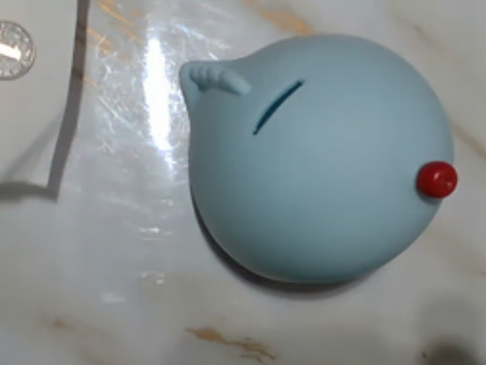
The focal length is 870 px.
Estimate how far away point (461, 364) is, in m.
0.428
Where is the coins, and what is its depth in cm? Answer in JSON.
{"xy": [6, 50], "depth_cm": 37.6}
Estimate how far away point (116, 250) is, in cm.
42.7
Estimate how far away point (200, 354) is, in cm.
42.8
